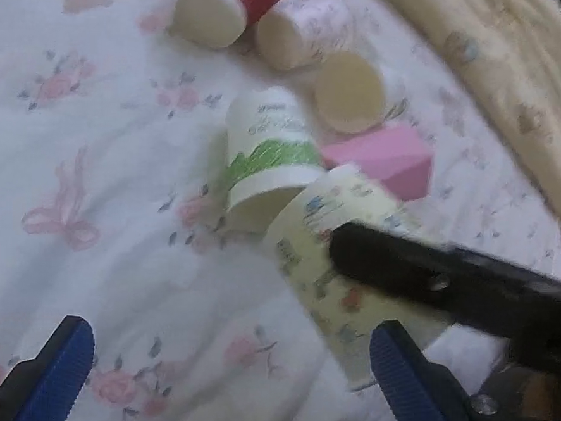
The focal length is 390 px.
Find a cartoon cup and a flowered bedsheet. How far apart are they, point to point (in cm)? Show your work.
Cartoon cup: pixel (276, 159), depth ≈ 22.4 cm
Flowered bedsheet: pixel (19, 156), depth ≈ 21.4 cm
Offset in the image plane ≈ 15.7 cm
Depth offset = 22.4 − 21.4 = 1.0 cm
Straight-line distance = √(offset in the image plane² + depth offset²) = √(15.7² + 1.0²) = 15.7 cm
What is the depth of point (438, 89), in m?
0.412
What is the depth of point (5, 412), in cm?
6.6
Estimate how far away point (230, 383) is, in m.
0.221
